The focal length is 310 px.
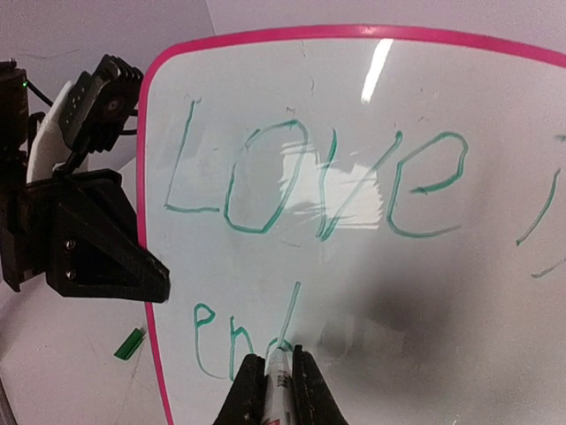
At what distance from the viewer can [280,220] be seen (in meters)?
0.121

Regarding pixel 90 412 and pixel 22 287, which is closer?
pixel 90 412

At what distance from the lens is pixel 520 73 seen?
0.248 feet

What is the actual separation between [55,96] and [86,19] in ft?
0.508

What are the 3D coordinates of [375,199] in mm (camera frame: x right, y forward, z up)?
(36, 106, 5)

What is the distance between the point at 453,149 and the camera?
92mm

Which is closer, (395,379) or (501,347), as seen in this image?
(501,347)

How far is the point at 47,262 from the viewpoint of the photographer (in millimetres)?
150

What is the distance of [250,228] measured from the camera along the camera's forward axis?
12.7 cm

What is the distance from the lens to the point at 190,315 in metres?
0.151

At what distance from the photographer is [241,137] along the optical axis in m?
0.122

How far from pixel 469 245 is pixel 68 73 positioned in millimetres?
611

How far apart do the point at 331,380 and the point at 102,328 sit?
30.8cm

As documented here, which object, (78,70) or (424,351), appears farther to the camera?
(78,70)

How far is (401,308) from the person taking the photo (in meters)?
0.108

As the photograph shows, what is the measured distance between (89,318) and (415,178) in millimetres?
393

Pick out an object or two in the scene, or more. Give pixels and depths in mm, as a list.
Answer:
- marker [276,376]: 80 mm

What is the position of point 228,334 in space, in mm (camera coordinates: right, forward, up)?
(-24, 144, -61)
